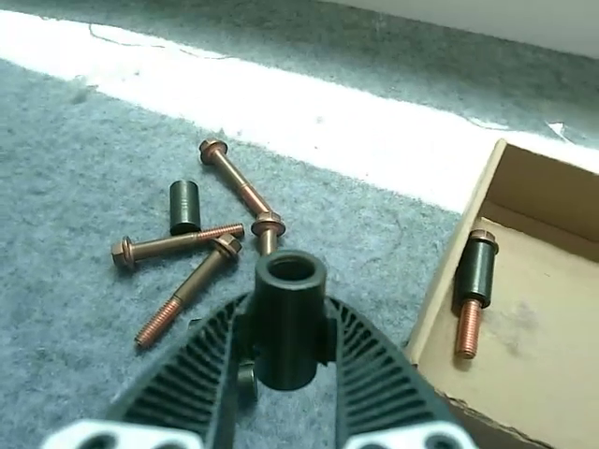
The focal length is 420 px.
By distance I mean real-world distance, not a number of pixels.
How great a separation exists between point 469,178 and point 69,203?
10.59 inches

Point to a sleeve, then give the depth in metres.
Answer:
[291,327], 0.110 metres

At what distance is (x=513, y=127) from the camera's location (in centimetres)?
32.9

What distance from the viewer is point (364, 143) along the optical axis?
0.32 m

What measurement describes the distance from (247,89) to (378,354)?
29.7 centimetres

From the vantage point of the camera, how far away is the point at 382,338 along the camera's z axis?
0.10m

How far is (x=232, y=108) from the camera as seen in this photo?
335 mm

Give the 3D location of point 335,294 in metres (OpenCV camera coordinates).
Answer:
(0.014, 0.039, 0.240)

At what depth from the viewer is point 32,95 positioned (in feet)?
1.10

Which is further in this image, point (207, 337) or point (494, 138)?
point (494, 138)

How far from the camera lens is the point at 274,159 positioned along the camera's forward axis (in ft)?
0.99

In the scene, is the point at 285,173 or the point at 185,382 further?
the point at 285,173

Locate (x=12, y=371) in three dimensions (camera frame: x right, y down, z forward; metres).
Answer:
(-0.149, 0.074, 0.211)

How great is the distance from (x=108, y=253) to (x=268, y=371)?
0.17 meters

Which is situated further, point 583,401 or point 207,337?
point 583,401

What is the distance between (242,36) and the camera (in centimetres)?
39.4

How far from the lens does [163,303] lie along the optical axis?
0.23m

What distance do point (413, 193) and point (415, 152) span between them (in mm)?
41
